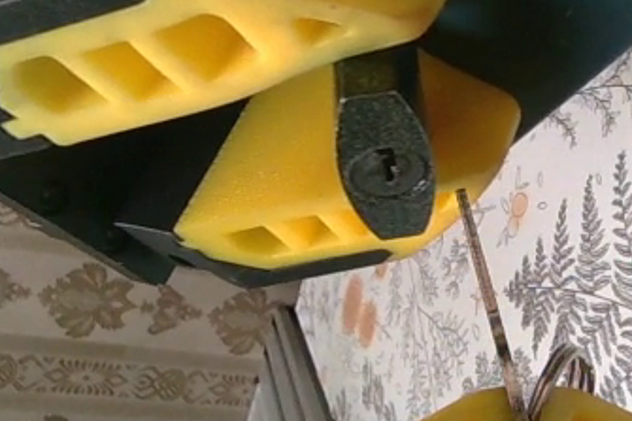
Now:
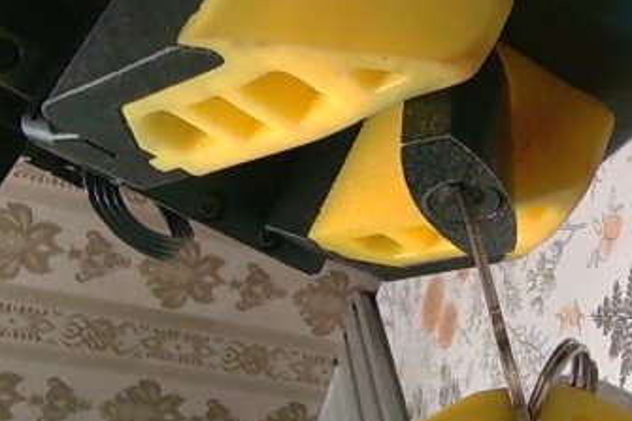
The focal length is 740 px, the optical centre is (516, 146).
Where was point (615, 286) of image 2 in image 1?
[525, 259]
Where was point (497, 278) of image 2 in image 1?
[413, 270]
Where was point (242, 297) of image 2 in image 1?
[154, 320]
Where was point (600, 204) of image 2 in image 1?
[508, 185]
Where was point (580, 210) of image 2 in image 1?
[488, 193]
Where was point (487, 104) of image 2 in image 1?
moved
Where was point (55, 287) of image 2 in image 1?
out of view
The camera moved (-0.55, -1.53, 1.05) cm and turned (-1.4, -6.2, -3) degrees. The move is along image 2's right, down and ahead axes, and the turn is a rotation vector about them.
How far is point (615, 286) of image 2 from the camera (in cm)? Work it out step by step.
Same point in image 1: (525, 259)
Lens distortion: small
Corrected for the turn = (525, 259) rotated by (1.4, 6.2, 3) degrees = (600, 244)
Parallax in y = 244 − 286 = -42 px
Pixels from centre = 244 − 146 = 98 px
Depth = (focal length × move down − pixels from centre × move ahead) / parallax = (740 × (-1.53) − 98 × 1.05) / (-42) = (-1132.2 − 102.9) / (-42) = -1235.1 / (-42) = 29.4 cm
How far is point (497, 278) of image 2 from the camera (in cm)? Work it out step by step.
Same point in image 1: (413, 270)
Lens distortion: small
Corrected for the turn = (413, 270) rotated by (1.4, 6.2, 3) degrees = (488, 247)
Parallax in y = 247 − 278 = -31 px
Pixels from centre = 247 − 146 = 101 px
Depth = (focal length × move down − pixels from centre × move ahead) / parallax = (740 × (-1.53) − 101 × 1.05) / (-31) = (-1132.2 − 106.05) / (-31) = -1238.25 / (-31) = 39.9 cm
